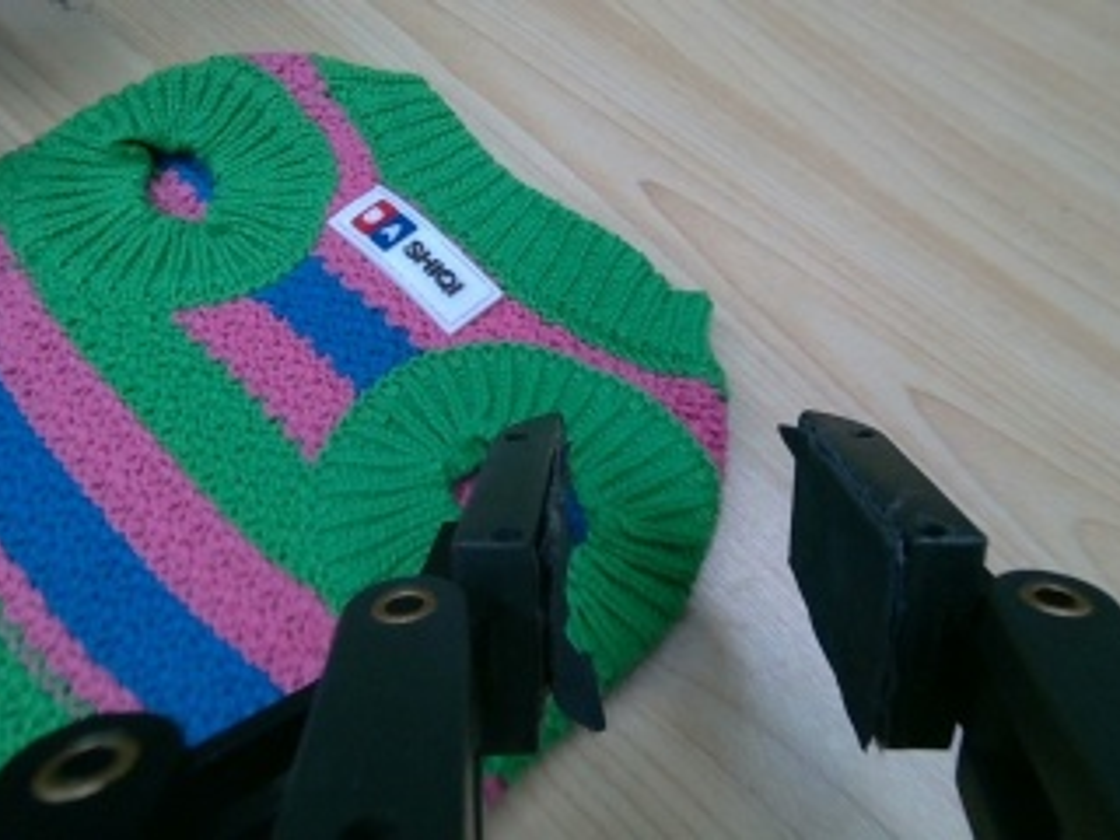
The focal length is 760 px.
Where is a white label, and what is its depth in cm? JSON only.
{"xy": [386, 229], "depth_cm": 15.7}
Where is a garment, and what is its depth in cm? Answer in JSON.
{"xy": [190, 414], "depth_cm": 13.7}
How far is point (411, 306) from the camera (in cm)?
14.9
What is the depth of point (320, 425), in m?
0.137
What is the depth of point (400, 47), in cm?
19.5
